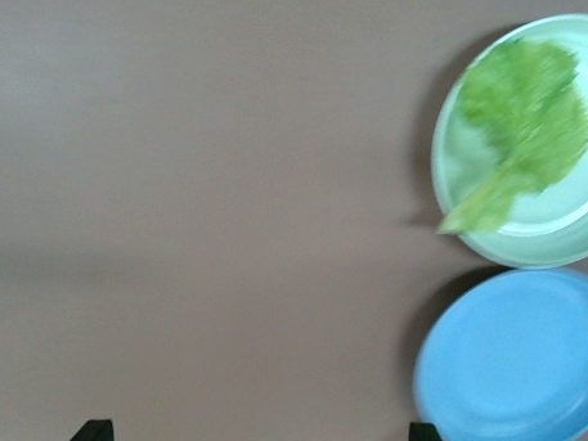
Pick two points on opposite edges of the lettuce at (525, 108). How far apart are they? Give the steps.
Physical span ≈ 13.3 cm
Endpoints: (510, 211), (535, 41)
Apparent span = √((535 - 510)² + (211 - 41)²) = 172 px
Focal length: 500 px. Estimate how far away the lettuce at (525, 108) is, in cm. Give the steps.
Distance = focal length · physical span / apparent span = 500 · 13.3 / 172 = 38.7 cm
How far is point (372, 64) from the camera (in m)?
0.398
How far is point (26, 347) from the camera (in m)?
0.452
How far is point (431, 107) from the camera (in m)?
0.410
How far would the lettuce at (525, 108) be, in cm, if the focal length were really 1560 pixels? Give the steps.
Distance = focal length · physical span / apparent span = 1560 · 13.3 / 172 = 120.6 cm
